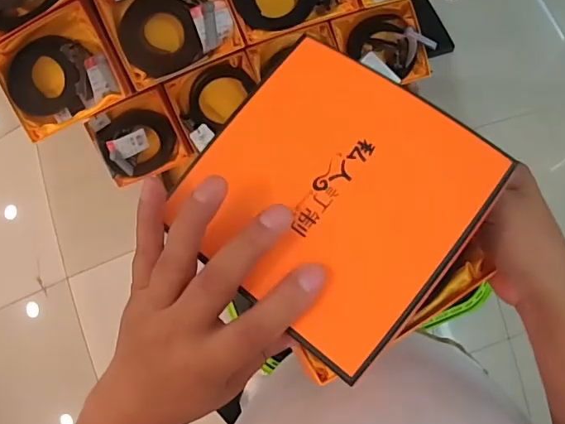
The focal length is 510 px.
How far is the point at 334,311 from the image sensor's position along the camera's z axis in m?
0.253

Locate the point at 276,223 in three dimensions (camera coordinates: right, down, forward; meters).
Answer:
(-0.003, 0.006, 0.255)

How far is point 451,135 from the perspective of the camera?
26.4 centimetres

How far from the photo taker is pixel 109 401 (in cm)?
28.3

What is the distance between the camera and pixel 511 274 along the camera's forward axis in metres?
0.304

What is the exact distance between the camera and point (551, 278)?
0.948 ft

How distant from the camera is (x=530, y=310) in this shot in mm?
314

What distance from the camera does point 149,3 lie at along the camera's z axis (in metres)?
0.595

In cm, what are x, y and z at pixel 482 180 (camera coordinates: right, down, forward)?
(10.5, -2.0, 25.5)

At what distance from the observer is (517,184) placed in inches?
12.17

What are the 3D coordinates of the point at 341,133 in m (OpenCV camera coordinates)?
(0.032, -0.044, 0.277)

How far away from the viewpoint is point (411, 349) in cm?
38.8
